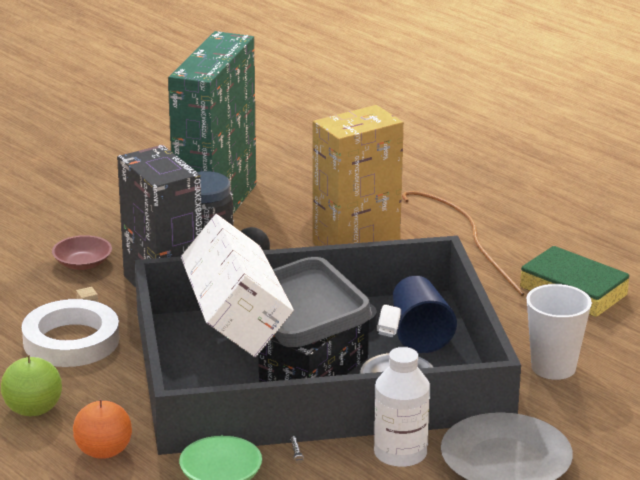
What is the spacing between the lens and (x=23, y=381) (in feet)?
6.364

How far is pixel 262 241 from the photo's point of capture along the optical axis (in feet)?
7.396

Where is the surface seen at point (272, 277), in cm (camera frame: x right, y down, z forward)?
(-5.4, 4.2, 199.9)

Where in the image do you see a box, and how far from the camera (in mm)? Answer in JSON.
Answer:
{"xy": [357, 177], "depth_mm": 2240}

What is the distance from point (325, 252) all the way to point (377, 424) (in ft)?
1.087

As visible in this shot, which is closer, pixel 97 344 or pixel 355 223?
pixel 97 344

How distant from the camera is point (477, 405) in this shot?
195.0 cm

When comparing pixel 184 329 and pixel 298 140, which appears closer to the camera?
pixel 184 329

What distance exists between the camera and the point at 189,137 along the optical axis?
7.474 ft

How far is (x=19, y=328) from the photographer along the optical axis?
2.139 metres

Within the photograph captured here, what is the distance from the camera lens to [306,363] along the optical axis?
1.971 metres

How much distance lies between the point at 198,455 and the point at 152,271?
316mm

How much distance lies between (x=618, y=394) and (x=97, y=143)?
935 mm

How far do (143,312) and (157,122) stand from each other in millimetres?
682

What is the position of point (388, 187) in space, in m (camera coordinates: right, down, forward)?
(0.088, -0.067, 2.275)

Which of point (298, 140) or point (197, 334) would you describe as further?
point (298, 140)

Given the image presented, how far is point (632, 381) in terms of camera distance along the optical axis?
2042 mm

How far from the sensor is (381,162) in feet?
7.385
